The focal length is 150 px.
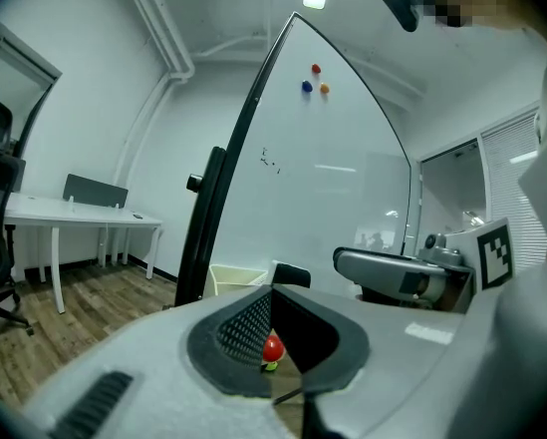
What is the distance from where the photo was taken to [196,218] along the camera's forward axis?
186mm

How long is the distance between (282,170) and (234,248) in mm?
159

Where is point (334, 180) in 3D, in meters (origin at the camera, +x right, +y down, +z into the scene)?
(0.147, -0.094, 0.344)

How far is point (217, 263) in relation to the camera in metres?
0.22

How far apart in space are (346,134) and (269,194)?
305 millimetres

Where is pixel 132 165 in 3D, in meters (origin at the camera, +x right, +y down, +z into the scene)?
(-1.808, -0.688, 1.405)

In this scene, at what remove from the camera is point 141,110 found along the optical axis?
1196mm

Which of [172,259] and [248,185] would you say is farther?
[172,259]

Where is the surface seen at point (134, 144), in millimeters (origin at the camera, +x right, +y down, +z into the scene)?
(-1727, -930, 1312)

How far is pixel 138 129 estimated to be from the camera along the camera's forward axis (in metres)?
1.29

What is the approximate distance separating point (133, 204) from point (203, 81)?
2.03 m

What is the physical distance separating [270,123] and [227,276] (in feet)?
0.89

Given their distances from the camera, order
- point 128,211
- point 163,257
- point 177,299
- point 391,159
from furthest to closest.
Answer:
point 163,257 → point 128,211 → point 391,159 → point 177,299

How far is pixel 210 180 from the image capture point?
19.0 cm

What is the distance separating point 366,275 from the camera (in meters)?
0.12

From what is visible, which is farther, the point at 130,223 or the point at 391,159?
the point at 130,223

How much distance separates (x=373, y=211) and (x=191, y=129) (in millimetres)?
2143

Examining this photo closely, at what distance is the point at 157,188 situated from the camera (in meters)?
1.60

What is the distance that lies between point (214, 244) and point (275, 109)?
0.26 m

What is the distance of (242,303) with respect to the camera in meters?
0.08

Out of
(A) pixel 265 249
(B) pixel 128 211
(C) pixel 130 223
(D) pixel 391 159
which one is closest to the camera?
(A) pixel 265 249

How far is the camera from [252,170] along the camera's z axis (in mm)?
232

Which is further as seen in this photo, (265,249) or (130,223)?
(130,223)
